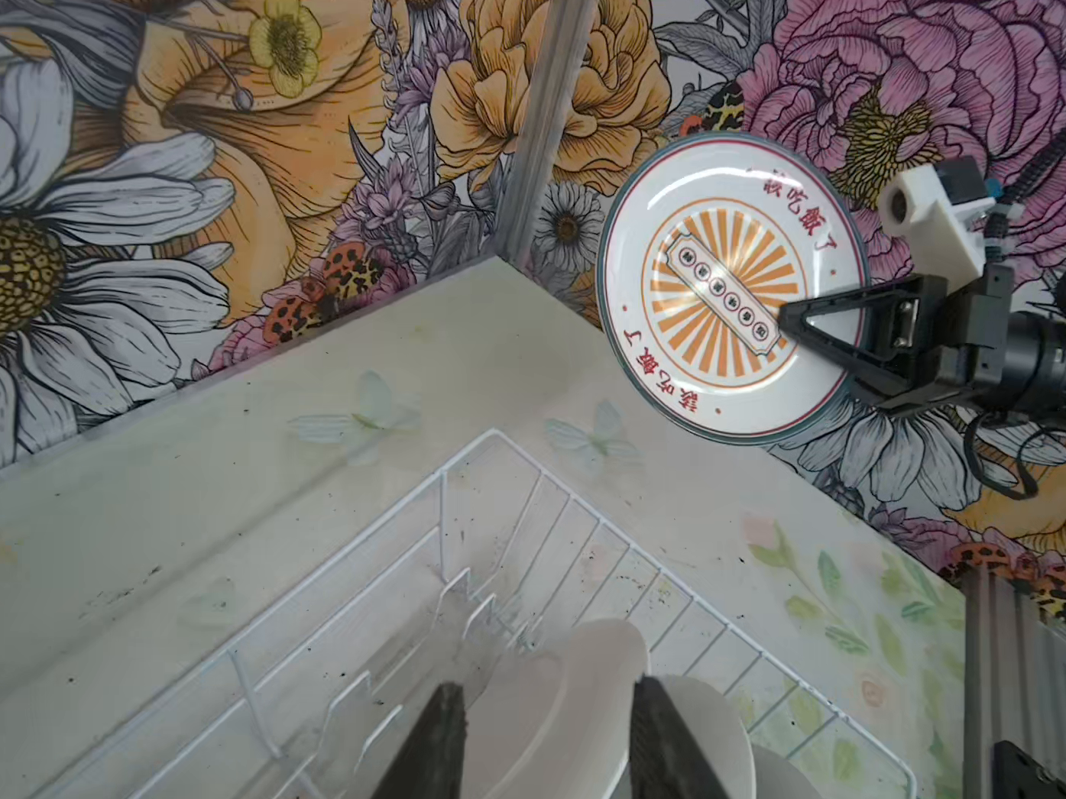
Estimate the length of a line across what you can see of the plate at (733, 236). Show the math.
Physical size ≈ 16.9 cm
Opposite edges: (694, 431), (763, 141)
Size in the image = √((763 − 694)² + (431 − 141)²) = 298 px
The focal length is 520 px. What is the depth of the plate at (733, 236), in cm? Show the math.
Depth = focal length × physical size ÷ size in the image = 520 × 16.9 ÷ 298 = 29.5 cm
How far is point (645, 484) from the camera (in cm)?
54.0
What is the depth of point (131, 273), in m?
0.387
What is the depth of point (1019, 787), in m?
0.434
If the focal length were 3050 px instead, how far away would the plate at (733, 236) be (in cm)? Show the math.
Depth = focal length × physical size ÷ size in the image = 3050 × 16.9 ÷ 298 = 173.0 cm
